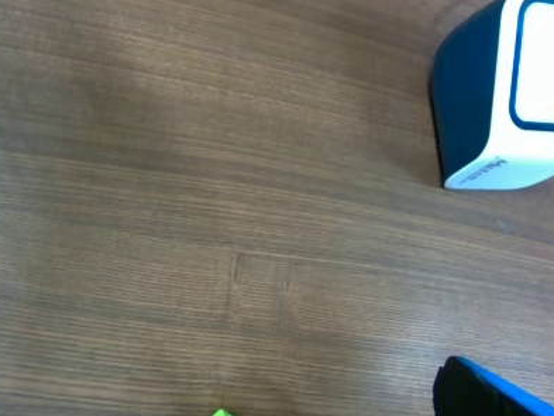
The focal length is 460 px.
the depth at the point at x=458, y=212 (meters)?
0.371 meters.

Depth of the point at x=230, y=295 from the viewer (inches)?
11.2 inches.

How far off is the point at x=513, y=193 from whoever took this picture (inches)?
15.6 inches.

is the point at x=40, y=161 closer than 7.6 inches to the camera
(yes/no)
No.

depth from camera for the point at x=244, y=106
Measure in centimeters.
32.2 centimeters.

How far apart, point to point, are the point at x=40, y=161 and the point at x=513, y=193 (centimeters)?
35.8 centimeters.

